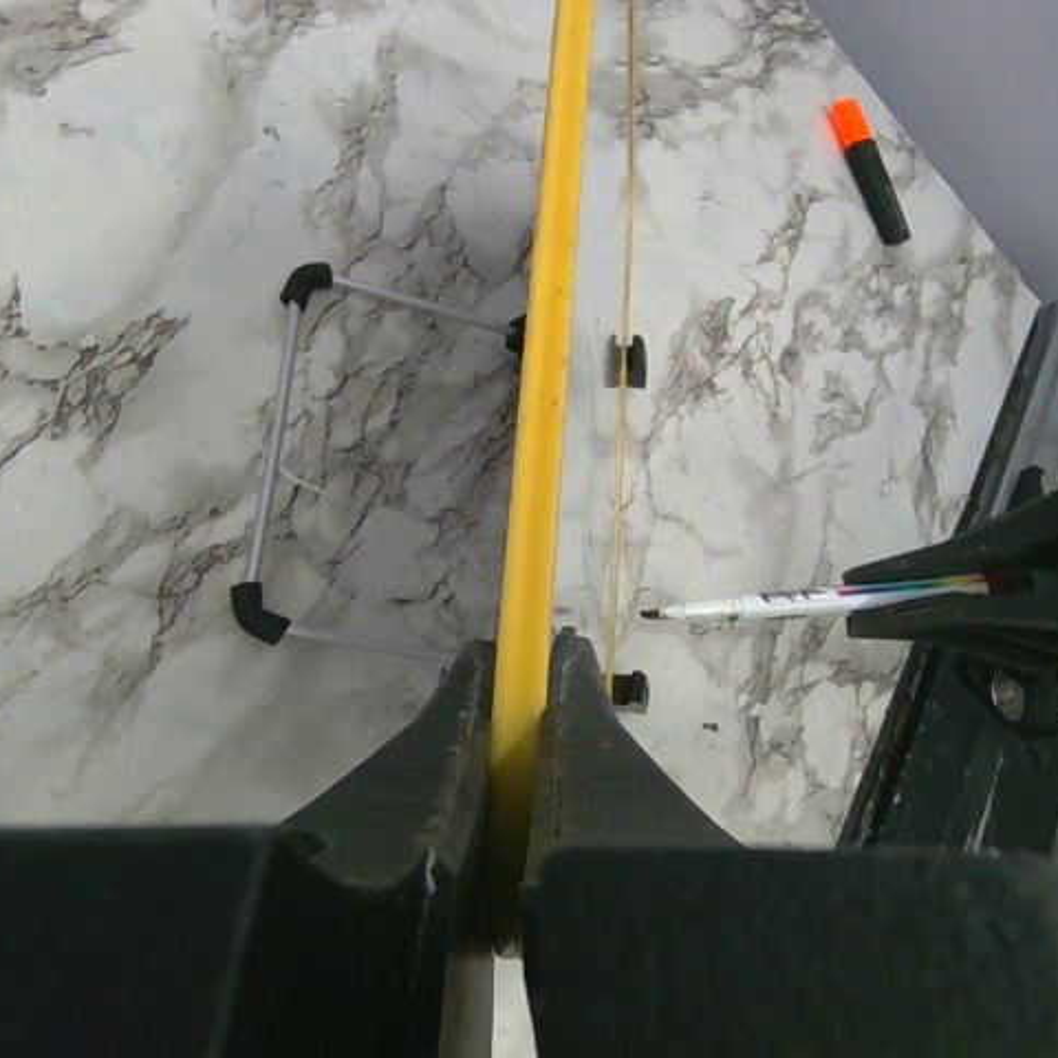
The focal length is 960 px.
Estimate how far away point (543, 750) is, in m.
0.100
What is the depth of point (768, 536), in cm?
50.6
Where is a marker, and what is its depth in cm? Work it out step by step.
Pixel: (851, 122)
Opposite edges: (840, 100), (899, 243)
Size in pixels = √((899 − 840)² + (243 − 100)²) = 155 px
Real size ≈ 10.9 cm
Distance = focal length × real size ÷ size in pixels = 960 × 10.9 ÷ 155 = 67.5 cm
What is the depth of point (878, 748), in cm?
50.5
